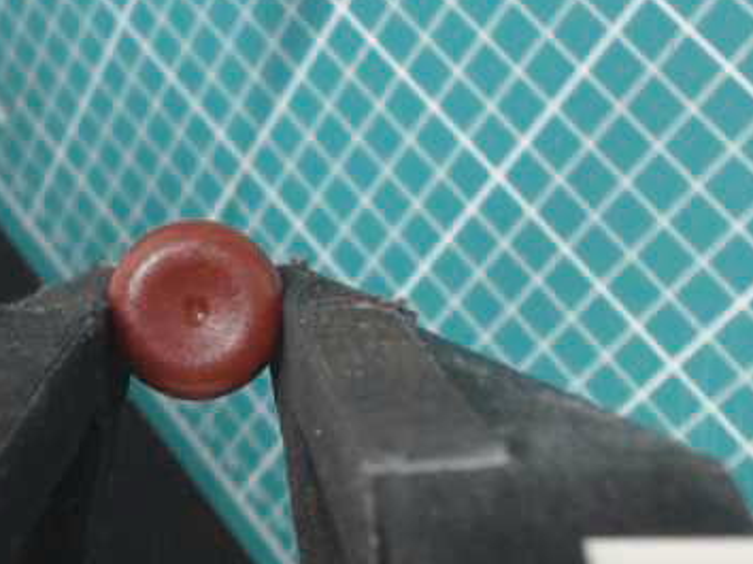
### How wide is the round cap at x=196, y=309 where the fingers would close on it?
18 millimeters

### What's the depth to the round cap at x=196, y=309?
140 millimeters

